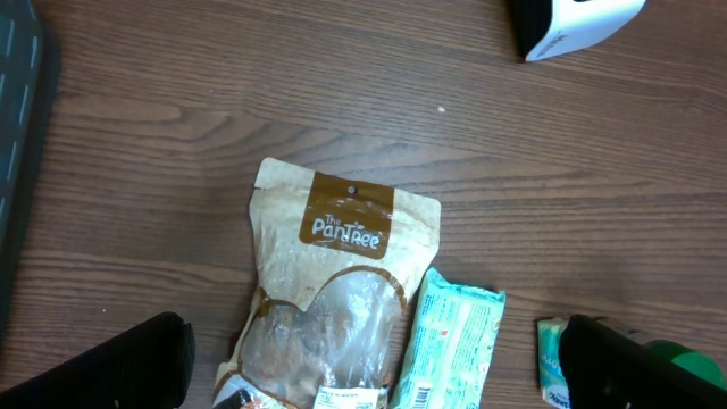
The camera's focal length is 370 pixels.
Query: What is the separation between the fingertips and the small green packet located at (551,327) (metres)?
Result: 0.303
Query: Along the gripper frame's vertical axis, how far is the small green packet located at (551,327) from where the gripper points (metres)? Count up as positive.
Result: -0.174
